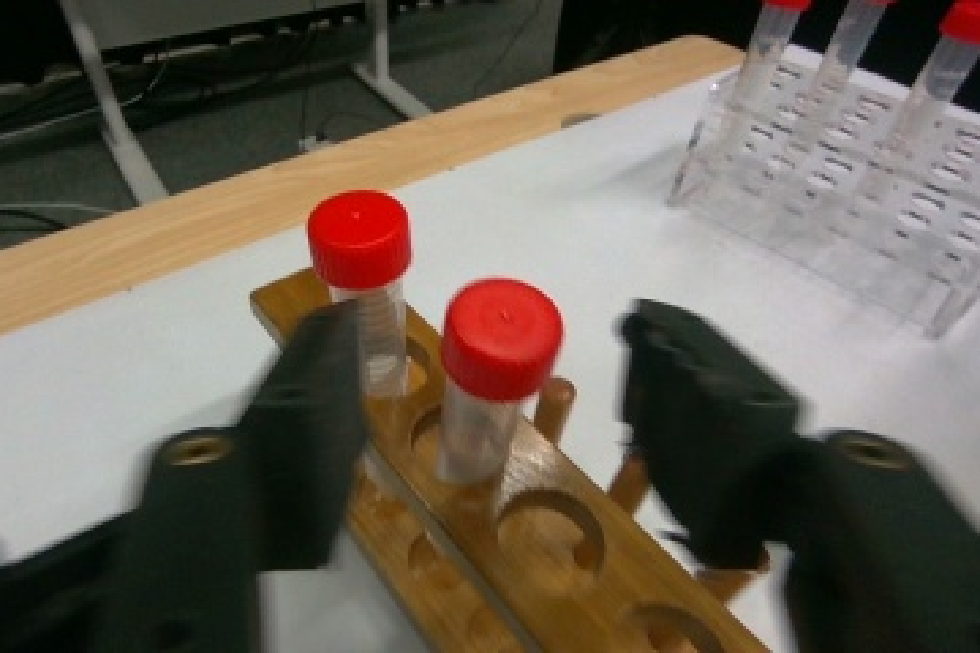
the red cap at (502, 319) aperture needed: 1.9 centimetres
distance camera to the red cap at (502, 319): 10.0 centimetres
